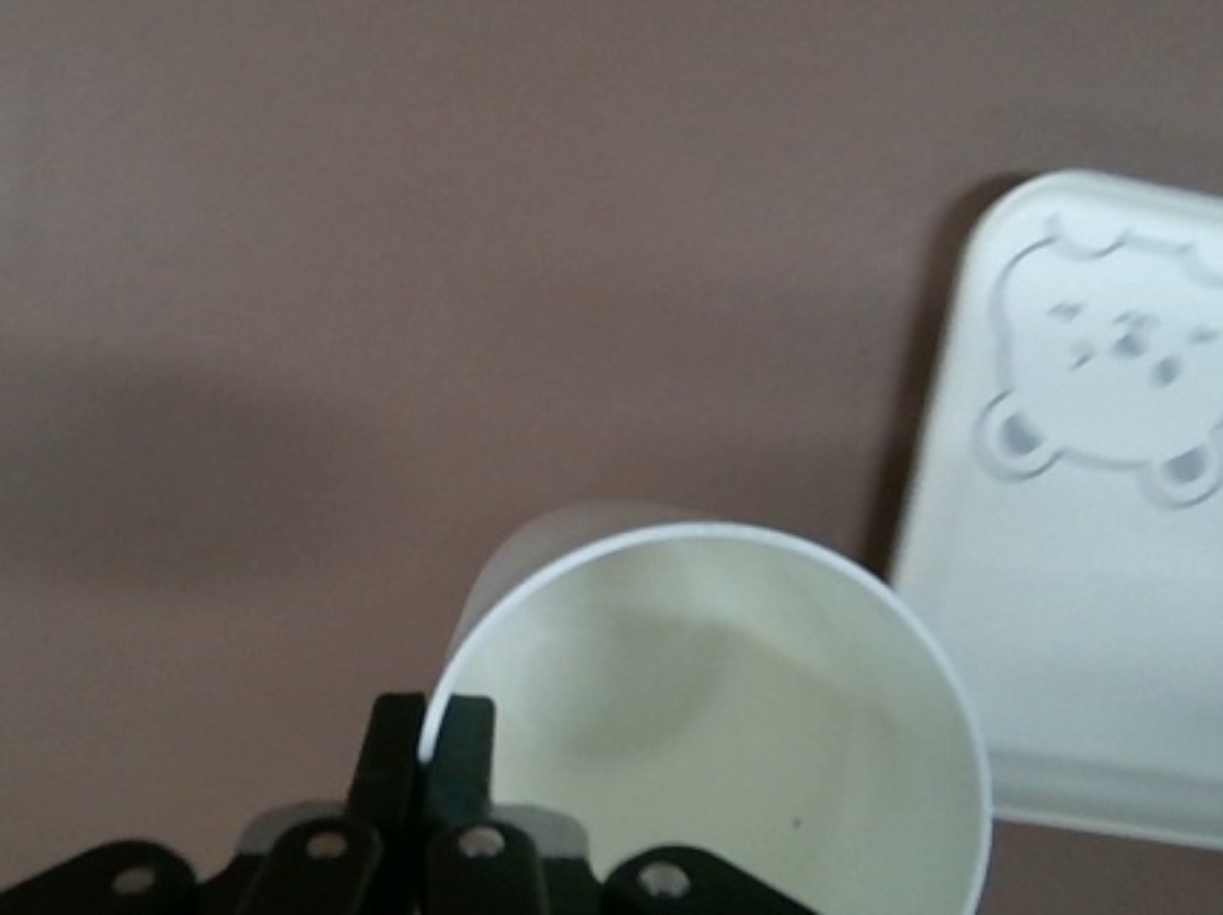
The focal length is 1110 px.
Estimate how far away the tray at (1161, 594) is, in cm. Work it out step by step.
Actual size ≈ 22.4 cm
Opposite edges: (1128, 834), (1222, 200)
Apparent size = sqrt((1222 - 1128)^2 + (834 - 200)^2) = 641 px
Depth = focal length * actual size / apparent size = 1110 * 22.4 / 641 = 38.8 cm
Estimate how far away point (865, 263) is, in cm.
36.8
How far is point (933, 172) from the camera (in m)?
0.366
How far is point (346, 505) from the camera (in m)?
0.366
